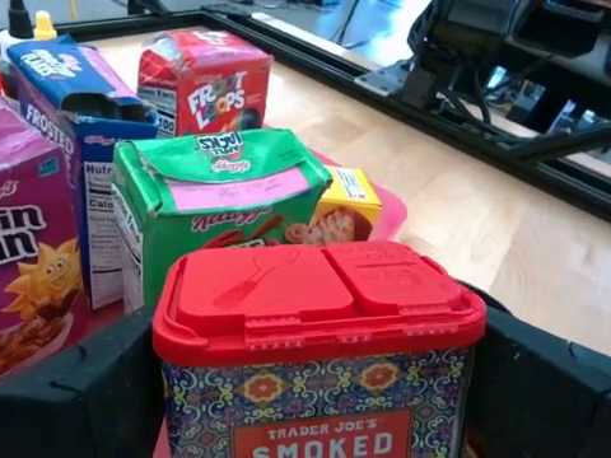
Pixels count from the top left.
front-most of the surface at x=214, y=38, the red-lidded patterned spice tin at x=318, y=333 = the red-lidded patterned spice tin at x=318, y=333
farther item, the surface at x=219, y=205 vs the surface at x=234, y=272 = the surface at x=219, y=205
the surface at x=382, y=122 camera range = 20 inches
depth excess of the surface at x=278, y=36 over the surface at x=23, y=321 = 19 inches
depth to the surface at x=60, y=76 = 6 inches
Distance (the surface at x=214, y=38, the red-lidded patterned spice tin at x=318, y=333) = 8 inches
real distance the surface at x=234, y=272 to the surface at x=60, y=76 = 5 inches
